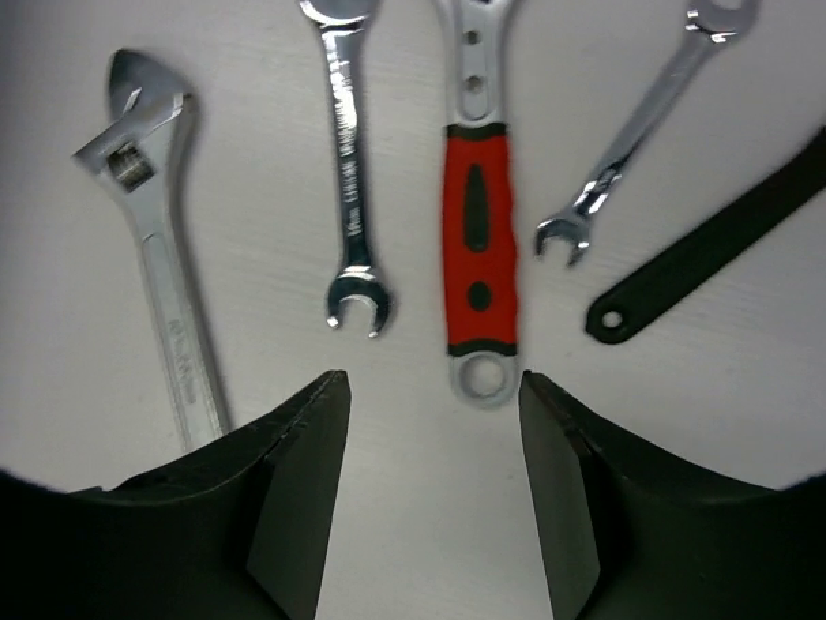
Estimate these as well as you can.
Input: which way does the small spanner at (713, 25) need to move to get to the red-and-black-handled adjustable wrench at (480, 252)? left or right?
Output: left
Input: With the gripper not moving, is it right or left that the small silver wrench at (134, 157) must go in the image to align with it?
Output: right
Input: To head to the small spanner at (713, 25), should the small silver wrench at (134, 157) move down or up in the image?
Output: up
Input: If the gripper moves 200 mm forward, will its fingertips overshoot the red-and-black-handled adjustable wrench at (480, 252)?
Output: yes
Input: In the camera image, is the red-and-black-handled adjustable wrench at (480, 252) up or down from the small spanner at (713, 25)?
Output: down
